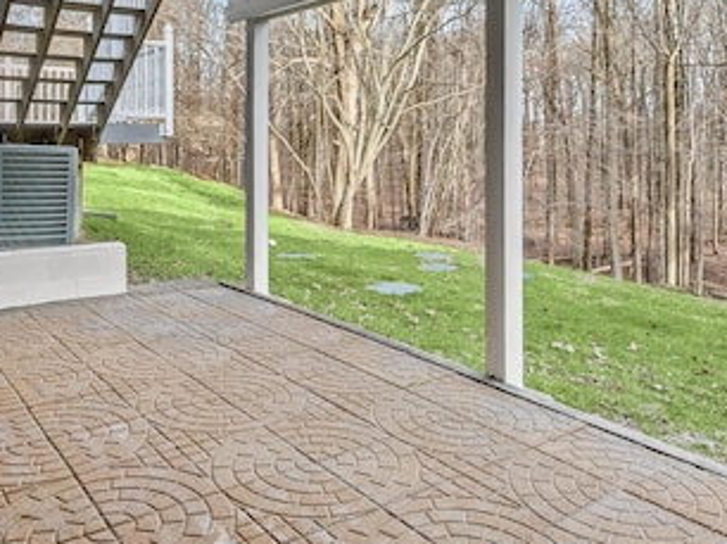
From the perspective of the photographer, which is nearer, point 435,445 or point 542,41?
point 435,445

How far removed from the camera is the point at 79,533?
8.26ft

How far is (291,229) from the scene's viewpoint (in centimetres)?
1199

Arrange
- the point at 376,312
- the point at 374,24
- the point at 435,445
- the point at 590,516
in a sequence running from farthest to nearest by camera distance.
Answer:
the point at 374,24 > the point at 376,312 > the point at 435,445 > the point at 590,516

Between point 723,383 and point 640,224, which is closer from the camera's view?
point 723,383

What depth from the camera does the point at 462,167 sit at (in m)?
15.1

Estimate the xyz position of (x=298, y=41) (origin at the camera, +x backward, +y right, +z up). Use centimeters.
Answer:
(-1432, -138, 487)

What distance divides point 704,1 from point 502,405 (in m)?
8.15

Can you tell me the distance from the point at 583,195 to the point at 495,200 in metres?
8.48

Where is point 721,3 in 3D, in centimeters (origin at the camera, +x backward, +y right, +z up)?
(-930, 476, 361)

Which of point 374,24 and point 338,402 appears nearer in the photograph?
point 338,402

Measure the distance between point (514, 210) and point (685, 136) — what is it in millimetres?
7303

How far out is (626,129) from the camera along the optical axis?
429 inches

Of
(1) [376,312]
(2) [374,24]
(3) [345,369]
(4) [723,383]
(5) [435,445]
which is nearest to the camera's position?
(5) [435,445]

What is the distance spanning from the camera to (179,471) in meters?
2.98

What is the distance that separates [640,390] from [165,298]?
12.2ft

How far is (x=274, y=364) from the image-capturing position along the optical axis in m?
4.37

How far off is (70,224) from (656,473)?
16.1 ft

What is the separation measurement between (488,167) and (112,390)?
7.89ft

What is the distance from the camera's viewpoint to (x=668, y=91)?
9928 millimetres

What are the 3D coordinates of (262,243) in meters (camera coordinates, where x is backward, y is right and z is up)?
(-6.22, -0.89, 0.27)

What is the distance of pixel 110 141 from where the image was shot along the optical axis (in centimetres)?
770

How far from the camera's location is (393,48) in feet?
44.7
